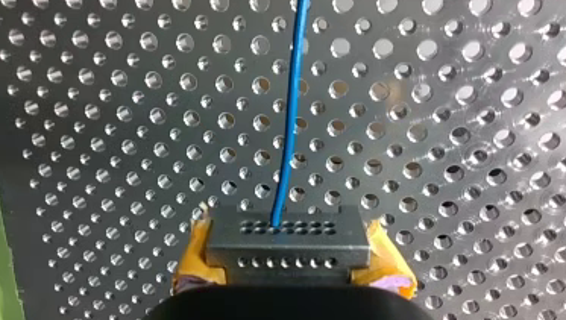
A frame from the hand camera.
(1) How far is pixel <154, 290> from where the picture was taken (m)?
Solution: The camera is 0.307 meters from pixel <154, 290>.
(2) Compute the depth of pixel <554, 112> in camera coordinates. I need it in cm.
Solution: It's roughly 21.3 centimeters from the lens.
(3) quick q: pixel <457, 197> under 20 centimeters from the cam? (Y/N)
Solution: N
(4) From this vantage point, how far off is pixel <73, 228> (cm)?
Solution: About 29.8 centimeters.
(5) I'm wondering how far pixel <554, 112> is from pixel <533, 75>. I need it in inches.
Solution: About 0.8 inches.
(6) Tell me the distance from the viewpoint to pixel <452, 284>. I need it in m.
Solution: 0.256 meters from the camera.
